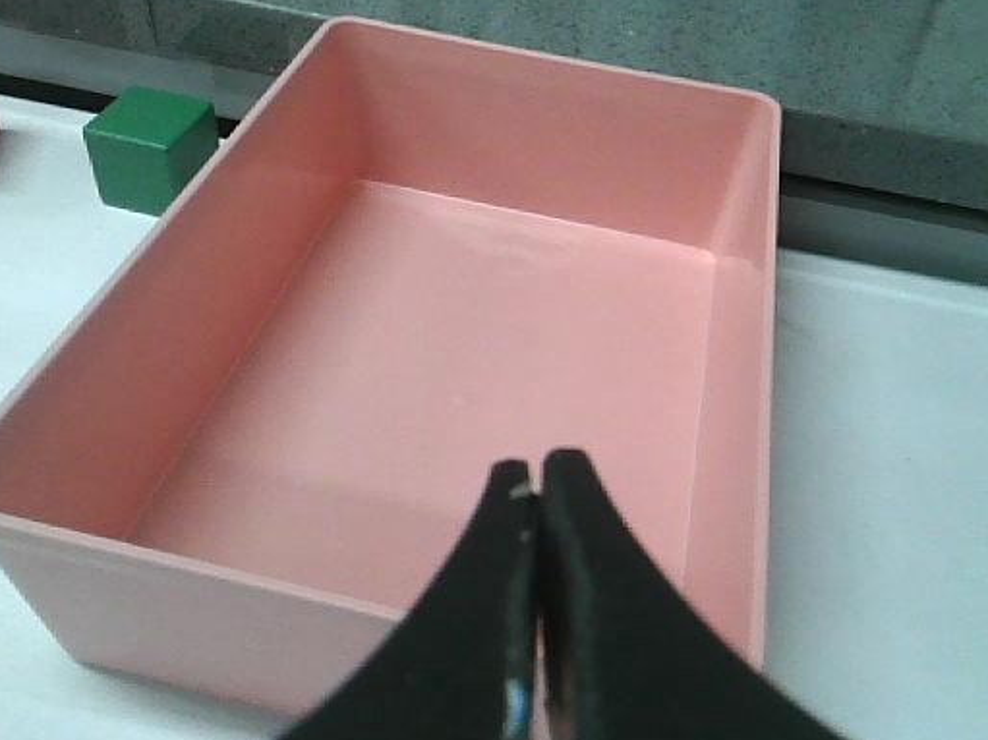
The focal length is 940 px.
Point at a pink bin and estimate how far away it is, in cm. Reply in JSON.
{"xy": [751, 312], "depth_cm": 39.0}
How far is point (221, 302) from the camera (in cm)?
41.3
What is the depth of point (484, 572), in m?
0.085
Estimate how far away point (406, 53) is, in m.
0.493
